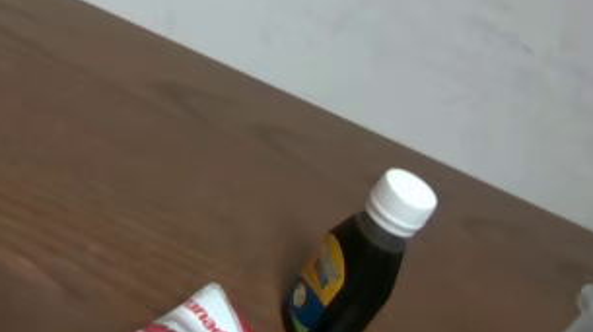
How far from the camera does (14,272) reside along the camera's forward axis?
11.89 inches

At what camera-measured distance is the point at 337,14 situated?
583mm

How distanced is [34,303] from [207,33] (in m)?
0.360

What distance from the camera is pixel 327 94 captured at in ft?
2.049

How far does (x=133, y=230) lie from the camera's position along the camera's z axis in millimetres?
366

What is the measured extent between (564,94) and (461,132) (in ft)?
0.327

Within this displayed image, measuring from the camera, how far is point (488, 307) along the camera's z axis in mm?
480

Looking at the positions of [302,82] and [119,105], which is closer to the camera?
[119,105]

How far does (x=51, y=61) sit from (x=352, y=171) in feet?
0.871

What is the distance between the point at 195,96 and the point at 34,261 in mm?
248

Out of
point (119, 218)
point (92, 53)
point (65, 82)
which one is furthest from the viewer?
point (92, 53)

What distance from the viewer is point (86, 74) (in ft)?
1.576

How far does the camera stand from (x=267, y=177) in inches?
18.96

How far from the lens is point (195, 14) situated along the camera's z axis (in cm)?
58.5

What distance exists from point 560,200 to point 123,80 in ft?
1.520

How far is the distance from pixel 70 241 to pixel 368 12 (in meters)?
0.358

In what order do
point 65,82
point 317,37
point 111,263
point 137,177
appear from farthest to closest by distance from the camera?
point 317,37
point 65,82
point 137,177
point 111,263

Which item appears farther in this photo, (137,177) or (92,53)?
(92,53)

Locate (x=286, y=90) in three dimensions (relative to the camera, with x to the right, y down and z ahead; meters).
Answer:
(-0.011, -0.075, 0.623)

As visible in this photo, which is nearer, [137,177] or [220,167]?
[137,177]

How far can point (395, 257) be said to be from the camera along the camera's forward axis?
0.322 meters

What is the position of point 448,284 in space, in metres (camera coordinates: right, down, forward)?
(0.111, 0.088, 0.481)

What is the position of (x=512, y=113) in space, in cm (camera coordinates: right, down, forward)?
(20.7, -5.1, 63.1)
